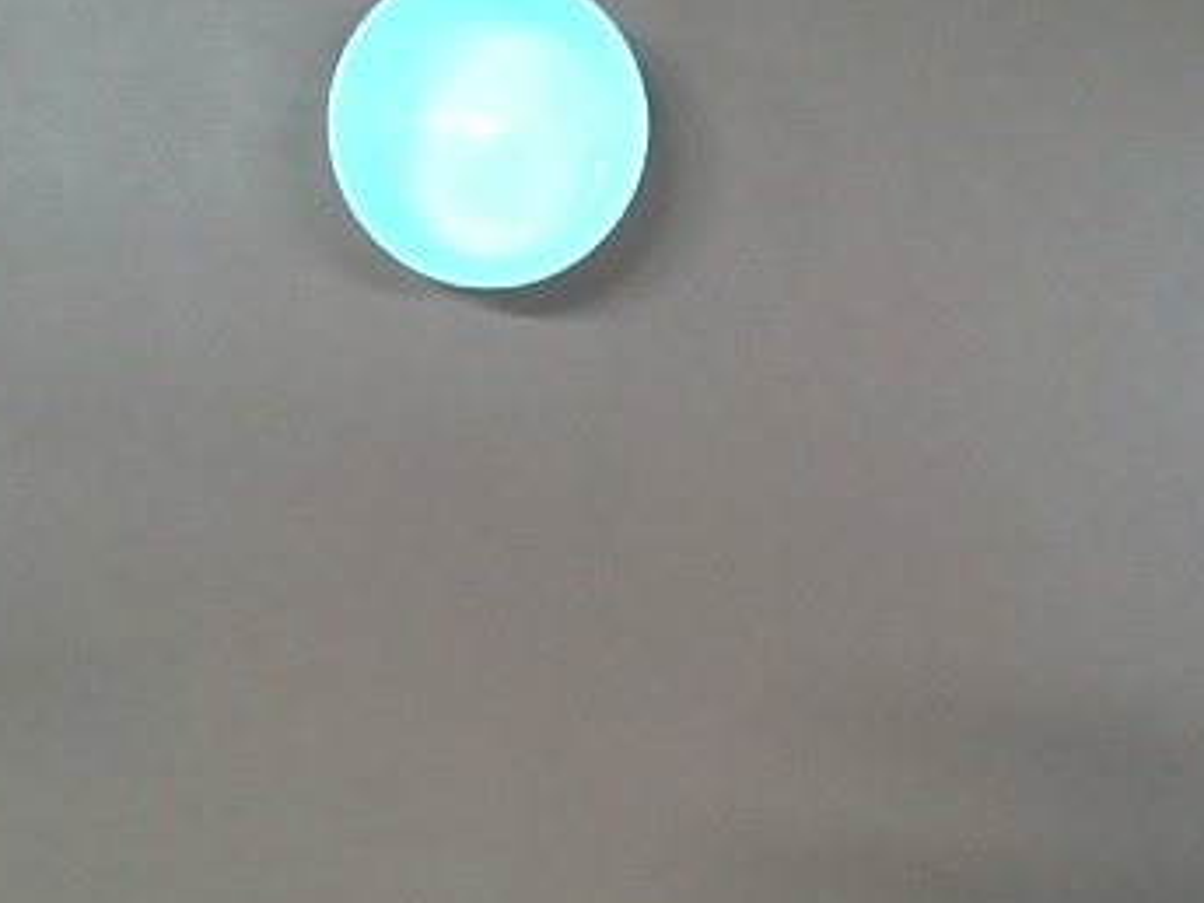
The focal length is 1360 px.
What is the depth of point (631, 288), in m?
0.55
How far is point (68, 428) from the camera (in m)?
0.56
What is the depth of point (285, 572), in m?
0.56
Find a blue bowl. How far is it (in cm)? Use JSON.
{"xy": [488, 120], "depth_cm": 53.1}
